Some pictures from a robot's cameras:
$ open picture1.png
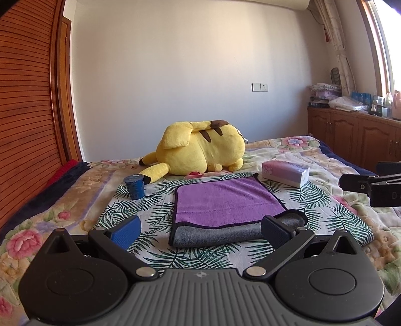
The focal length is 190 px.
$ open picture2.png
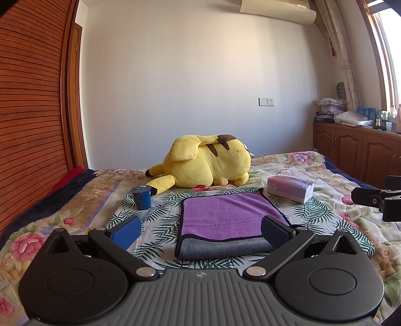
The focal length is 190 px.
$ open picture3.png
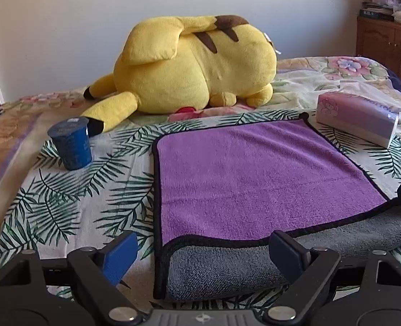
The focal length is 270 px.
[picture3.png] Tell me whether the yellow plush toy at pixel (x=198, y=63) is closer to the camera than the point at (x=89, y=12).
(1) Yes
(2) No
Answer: (1) Yes
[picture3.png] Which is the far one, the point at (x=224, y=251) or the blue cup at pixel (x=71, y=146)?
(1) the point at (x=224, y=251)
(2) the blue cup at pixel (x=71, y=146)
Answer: (2) the blue cup at pixel (x=71, y=146)
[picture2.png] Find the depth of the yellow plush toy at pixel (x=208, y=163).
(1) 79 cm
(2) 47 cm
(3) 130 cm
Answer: (1) 79 cm
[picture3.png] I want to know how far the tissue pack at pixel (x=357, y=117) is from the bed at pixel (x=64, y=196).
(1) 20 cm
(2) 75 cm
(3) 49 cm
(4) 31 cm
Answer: (3) 49 cm
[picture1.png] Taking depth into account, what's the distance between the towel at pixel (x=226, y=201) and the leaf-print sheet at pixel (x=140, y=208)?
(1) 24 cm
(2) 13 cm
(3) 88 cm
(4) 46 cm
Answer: (1) 24 cm
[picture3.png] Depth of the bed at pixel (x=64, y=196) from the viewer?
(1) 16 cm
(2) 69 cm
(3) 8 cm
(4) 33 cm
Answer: (4) 33 cm
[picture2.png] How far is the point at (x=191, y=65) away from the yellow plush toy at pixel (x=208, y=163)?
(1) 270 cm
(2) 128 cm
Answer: (2) 128 cm
